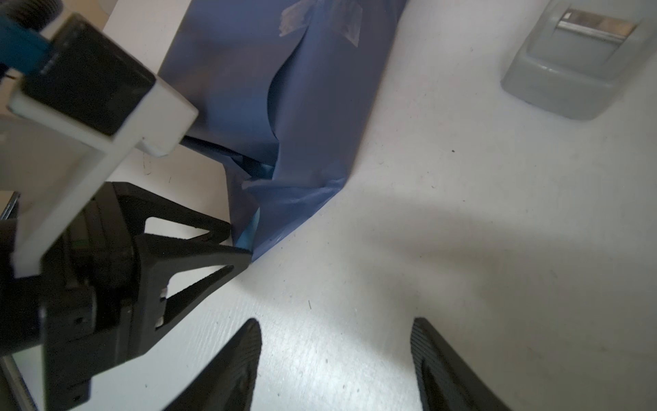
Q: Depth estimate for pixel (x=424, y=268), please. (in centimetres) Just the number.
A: 14.1
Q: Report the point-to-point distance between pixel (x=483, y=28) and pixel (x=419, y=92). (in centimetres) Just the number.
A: 5.9
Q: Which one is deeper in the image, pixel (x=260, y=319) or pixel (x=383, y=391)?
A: pixel (x=260, y=319)
